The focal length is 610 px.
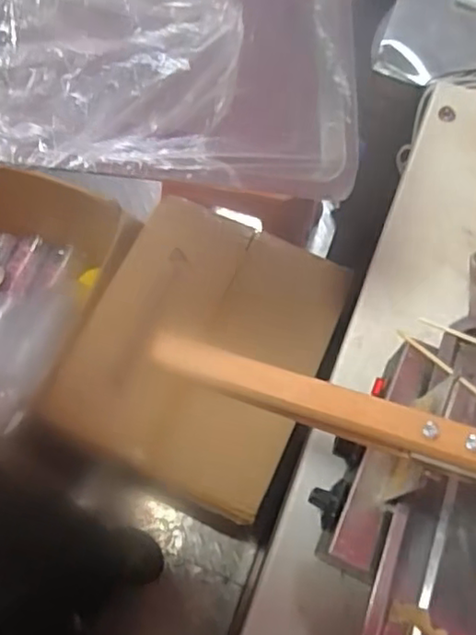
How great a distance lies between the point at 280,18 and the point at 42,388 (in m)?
0.86

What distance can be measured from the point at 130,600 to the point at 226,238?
2.562ft

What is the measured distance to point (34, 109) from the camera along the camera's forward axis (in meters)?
0.42

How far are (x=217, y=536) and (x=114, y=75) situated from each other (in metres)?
1.11

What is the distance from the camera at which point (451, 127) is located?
820 mm

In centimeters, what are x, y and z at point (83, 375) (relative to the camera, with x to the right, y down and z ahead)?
(-28.8, 10.5, 112.1)

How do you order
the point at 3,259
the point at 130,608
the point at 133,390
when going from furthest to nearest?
the point at 3,259
the point at 130,608
the point at 133,390

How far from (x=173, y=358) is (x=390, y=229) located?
1.348ft

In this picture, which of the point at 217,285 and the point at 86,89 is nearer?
the point at 86,89

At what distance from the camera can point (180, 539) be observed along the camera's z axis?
52.77 inches

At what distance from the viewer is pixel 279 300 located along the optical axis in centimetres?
107.3

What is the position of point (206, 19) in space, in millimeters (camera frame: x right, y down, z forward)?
(-25, -233, 472)

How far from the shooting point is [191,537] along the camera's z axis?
134.2 cm

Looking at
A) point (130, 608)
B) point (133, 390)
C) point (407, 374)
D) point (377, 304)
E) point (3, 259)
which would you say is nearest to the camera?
point (407, 374)

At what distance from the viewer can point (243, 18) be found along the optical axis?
1.590 ft

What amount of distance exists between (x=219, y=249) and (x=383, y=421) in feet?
2.29

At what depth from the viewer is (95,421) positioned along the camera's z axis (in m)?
1.05

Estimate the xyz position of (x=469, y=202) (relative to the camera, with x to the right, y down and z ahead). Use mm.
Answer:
(281, -142, 775)

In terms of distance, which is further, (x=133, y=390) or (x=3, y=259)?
(x=3, y=259)

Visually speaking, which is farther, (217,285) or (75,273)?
(75,273)

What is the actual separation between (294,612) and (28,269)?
1043 millimetres

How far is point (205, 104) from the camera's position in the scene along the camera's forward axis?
1.547 feet

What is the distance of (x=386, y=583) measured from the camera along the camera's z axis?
0.53 meters
